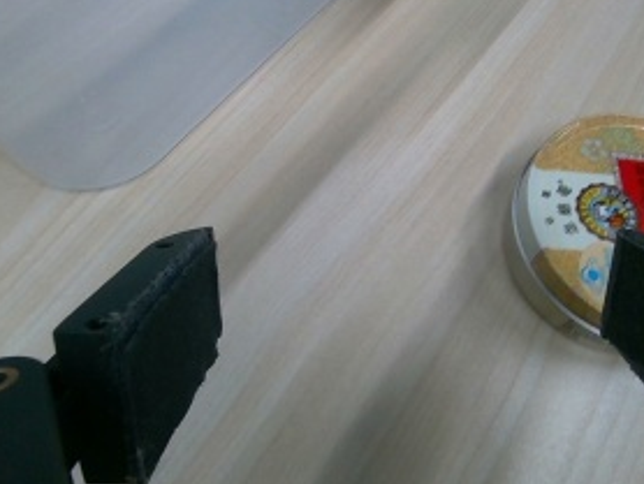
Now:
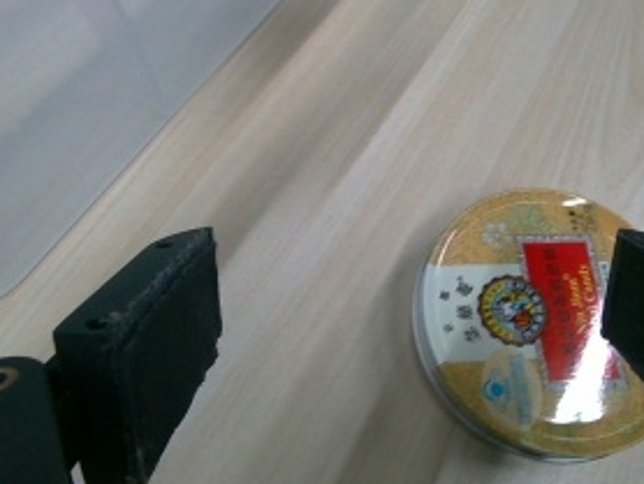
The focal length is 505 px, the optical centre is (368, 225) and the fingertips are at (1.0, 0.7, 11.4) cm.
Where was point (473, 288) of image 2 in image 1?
[572, 190]
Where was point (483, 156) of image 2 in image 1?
[570, 96]
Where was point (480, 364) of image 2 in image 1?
[578, 253]
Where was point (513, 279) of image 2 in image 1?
[607, 187]
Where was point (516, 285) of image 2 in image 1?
[611, 193]
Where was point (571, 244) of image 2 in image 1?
out of view
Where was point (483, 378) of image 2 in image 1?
[580, 264]
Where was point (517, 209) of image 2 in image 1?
[612, 130]
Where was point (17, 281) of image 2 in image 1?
[152, 164]
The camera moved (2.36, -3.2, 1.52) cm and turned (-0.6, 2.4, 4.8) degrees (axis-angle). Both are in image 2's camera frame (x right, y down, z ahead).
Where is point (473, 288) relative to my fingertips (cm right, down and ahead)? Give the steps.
In image 1: (572, 190)
Lens distortion: small
With the camera's turn undone = (572, 190) rotated by (0.6, -2.4, -4.8) degrees = (544, 169)
Disparity in y = 169 - 288 = -119 px
Pixels from centre = 169 - 225 = -56 px
Depth = (focal length * move down - pixels from centre * move ahead) / disparity = (505 * (-3.2) - (-56) * 1.52) / (-119) = (-1616 - (-85.12)) / (-119) = -1530.88 / (-119) = 12.9 cm
Right of the camera = (x - centre x) * depth / focal length = (473 - 368) * 12.9 / 505 = 2.7 cm
Down from the camera = (y - centre y) * depth / focal length = (288 - 225) * 12.9 / 505 = 1.6 cm
From the fingertips = (right, down, depth) - fingertips = (2.7, 1.6, 12.9) - (1.0, 0.7, 11.4) = (1.7, 0.9, 1.5) cm
Between the fingers? maybe
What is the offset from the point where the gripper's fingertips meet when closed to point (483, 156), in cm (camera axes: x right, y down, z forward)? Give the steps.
In image 1: (570, 96)
Lens distortion: small
With the camera's turn undone = (570, 96) rotated by (0.6, -2.4, -4.8) degrees = (535, 77)
Disparity in y = 77 - 156 = -79 px
Pixels from centre = 77 - 225 = -148 px
Depth = (focal length * move down - pixels from centre * move ahead) / disparity = (505 * (-3.2) - (-148) * 1.52) / (-79) = (-1616 - (-224.96)) / (-79) = -1391.04 / (-79) = 17.6 cm
Right of the camera = (x - centre x) * depth / focal length = (483 - 368) * 17.6 / 505 = 4.0 cm
Down from the camera = (y - centre y) * depth / focal length = (156 - 225) * 17.6 / 505 = -2.4 cm
From the fingertips = (right, down, depth) - fingertips = (4.0, -2.4, 17.6) - (1.0, 0.7, 11.4) = (3.0, -3.1, 6.2) cm
Between the fingers? no
